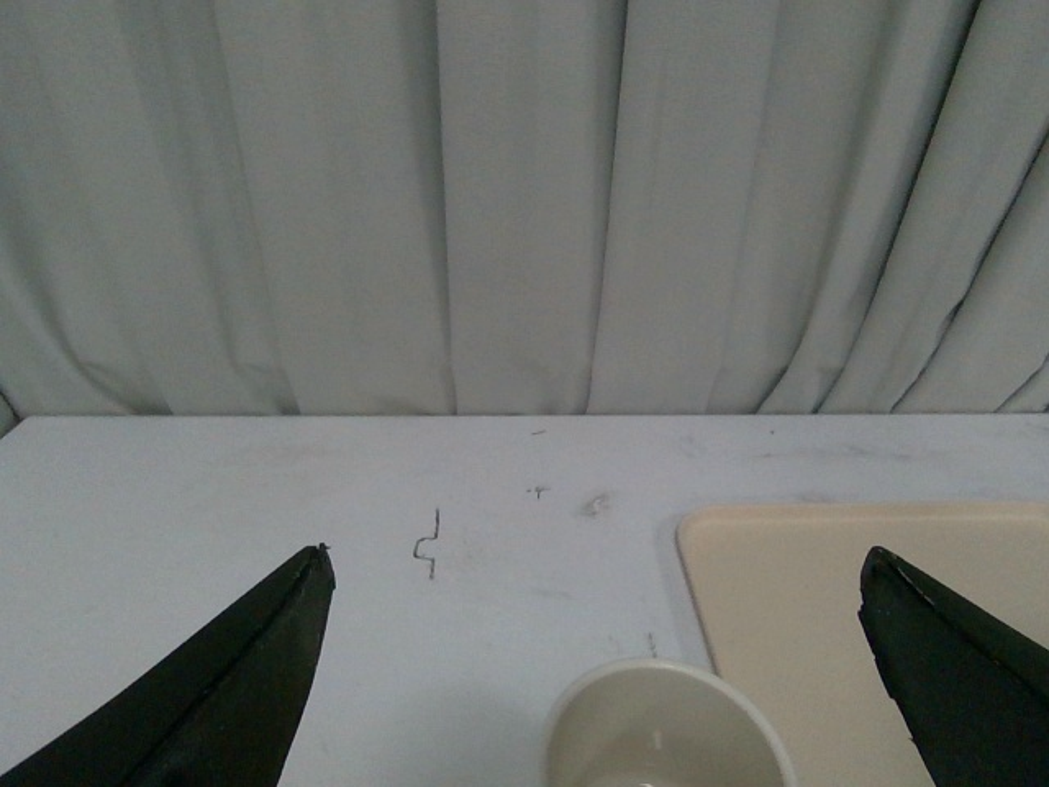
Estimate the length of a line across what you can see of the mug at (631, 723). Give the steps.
Real span ≈ 8.8 cm
Edges: (551, 723), (767, 723)
Apparent span = 767 - 551 = 216 px
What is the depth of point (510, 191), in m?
0.46
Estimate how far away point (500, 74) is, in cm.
41.3
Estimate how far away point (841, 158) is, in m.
0.47
